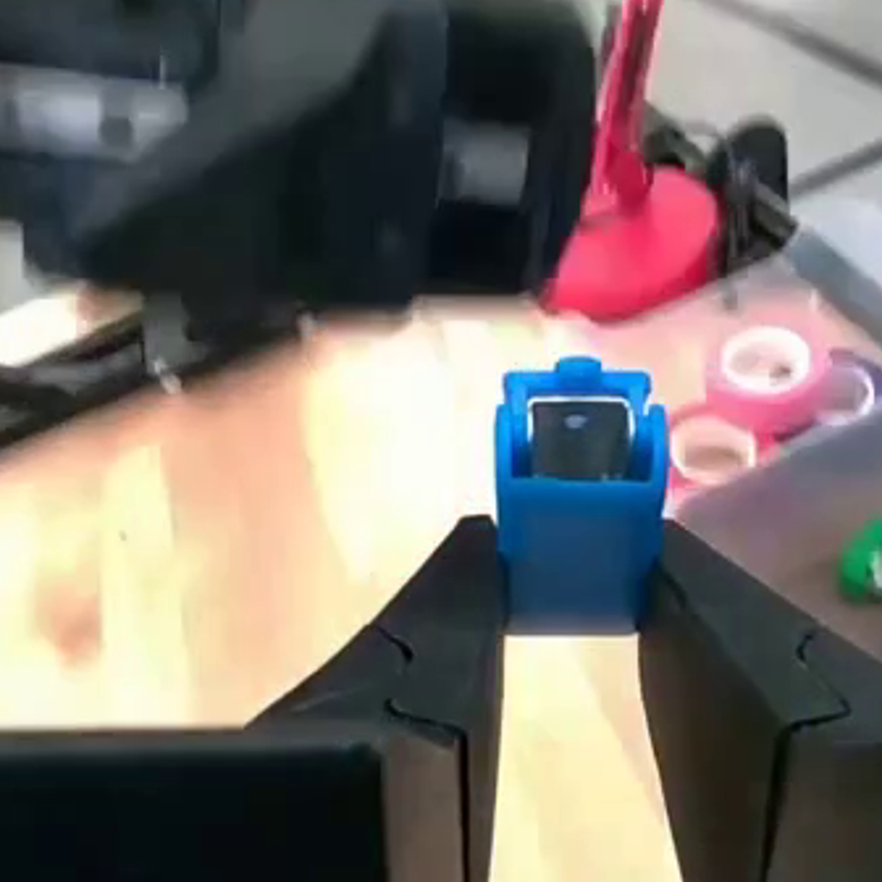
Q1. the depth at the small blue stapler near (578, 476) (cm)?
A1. 9.3

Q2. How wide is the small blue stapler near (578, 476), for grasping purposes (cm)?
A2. 1.8

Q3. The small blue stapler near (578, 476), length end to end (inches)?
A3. 1.2

